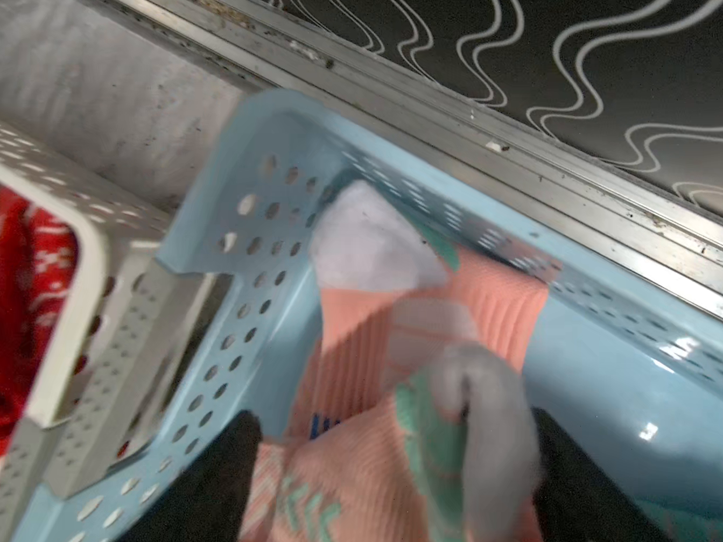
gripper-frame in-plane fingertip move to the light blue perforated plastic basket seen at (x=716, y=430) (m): 0.13 to the right, 0.05 down
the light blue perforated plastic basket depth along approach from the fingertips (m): 0.04
